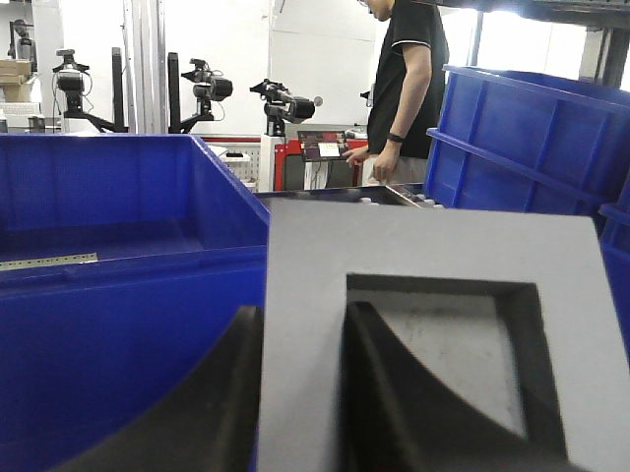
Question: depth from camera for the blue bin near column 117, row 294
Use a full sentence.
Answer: The picture puts the blue bin near column 117, row 294 at a depth of 43.7 cm.

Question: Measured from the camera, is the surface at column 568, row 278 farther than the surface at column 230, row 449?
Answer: yes

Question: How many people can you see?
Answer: Just one

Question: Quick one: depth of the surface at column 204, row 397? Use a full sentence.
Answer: The surface at column 204, row 397 is at a depth of 7.7 cm.

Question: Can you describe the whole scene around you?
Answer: I'm in a bright indoor space with large blue bins to the left and right, and a grey object with a recessed middle fills much of the foreground. Behind them, black mechanical devices stand in front of pale walls or panels. A person in a black short-sleeved top stands toward the back, with their head mostly out of view.

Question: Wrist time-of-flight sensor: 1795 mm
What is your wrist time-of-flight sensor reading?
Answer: 1795 mm

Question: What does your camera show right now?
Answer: A grey, frame-like object is close to the camera, with blue bins, some black equipment and a person in dark clothes behind it.

